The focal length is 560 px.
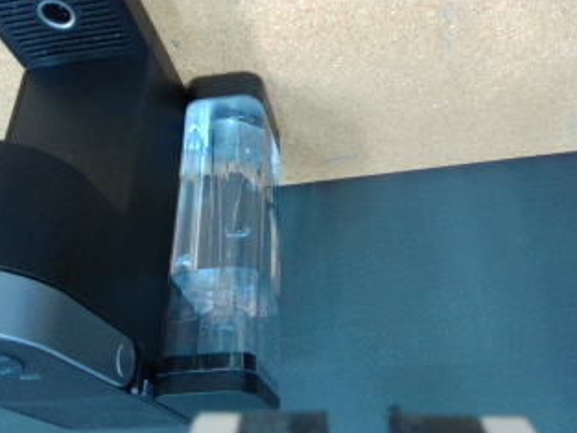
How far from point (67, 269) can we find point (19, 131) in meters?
0.196

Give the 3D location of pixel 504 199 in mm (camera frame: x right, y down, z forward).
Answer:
(252, -19, 660)

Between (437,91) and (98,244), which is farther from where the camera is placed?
(437,91)

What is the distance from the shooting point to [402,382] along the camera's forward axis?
0.581m

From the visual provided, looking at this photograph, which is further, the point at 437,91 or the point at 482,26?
the point at 437,91

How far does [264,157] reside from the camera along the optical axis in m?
0.528

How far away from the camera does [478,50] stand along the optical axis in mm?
523

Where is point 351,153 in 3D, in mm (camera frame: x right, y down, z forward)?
(74, -74, 665)

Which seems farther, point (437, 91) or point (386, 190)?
point (386, 190)

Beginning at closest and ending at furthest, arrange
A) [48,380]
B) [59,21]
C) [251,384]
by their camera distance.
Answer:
[48,380] < [251,384] < [59,21]

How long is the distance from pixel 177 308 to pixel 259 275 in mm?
69

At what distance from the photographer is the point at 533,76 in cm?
55.3

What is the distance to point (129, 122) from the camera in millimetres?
447

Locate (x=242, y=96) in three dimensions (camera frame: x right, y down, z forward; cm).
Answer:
(-4.4, -11.3, 53.4)

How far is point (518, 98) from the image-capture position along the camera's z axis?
22.93 inches

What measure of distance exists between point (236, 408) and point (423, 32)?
1.173 ft

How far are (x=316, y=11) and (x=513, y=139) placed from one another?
0.964 ft

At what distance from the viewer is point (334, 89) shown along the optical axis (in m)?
0.567

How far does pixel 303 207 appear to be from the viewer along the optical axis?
70.7cm

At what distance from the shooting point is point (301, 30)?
50.1 cm

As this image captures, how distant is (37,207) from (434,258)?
0.448 meters

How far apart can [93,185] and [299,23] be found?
240mm

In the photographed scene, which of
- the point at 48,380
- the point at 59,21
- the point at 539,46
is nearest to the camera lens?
the point at 48,380
